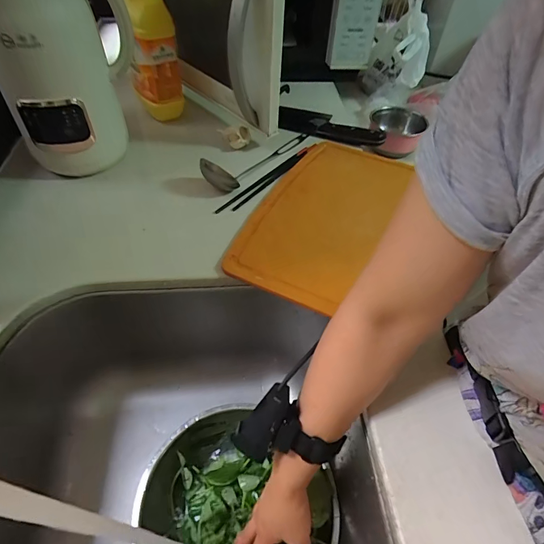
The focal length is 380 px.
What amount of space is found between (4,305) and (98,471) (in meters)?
0.289

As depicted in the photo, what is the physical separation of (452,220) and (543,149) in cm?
6.2

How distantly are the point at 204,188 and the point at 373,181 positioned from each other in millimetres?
270

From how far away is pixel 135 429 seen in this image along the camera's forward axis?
1.942 ft

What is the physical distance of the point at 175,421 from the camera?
0.611m

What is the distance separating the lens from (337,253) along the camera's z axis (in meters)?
0.499

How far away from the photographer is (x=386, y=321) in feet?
1.037

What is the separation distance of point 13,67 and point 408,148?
0.639 metres

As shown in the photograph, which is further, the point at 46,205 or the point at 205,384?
the point at 205,384

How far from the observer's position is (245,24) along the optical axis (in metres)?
0.572

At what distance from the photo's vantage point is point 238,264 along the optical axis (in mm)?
490

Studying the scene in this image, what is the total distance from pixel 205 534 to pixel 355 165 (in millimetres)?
594

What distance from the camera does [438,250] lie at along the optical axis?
26.1 centimetres

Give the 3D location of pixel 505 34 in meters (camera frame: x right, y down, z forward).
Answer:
(0.117, -0.119, 0.188)

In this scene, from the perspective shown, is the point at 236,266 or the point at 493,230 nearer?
the point at 493,230

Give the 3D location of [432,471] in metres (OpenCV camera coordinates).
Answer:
(0.148, 0.184, 0.346)

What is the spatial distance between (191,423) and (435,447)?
0.322 metres

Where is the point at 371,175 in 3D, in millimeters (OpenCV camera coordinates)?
(163, -158, 615)

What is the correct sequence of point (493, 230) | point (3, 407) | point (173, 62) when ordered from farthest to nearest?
point (173, 62)
point (3, 407)
point (493, 230)

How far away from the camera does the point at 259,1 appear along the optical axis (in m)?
0.553

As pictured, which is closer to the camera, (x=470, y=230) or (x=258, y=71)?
(x=470, y=230)

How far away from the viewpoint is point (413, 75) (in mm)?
863

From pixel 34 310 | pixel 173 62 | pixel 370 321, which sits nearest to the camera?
pixel 370 321
